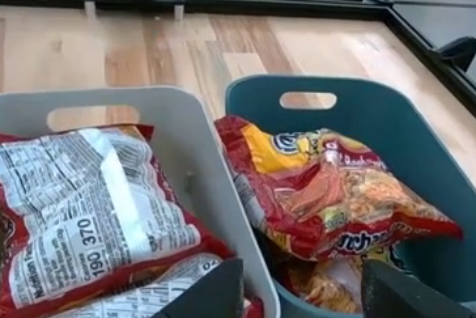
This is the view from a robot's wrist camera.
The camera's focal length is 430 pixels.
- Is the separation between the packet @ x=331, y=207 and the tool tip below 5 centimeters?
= No.
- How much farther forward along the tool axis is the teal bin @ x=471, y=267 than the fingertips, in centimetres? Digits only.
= 14.2
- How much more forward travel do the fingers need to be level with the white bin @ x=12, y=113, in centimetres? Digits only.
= 19.2
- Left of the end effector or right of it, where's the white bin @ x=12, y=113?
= left
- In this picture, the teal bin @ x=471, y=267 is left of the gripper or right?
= right
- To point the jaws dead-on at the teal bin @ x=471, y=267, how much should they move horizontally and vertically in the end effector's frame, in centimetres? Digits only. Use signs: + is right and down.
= (11.9, 7.3)
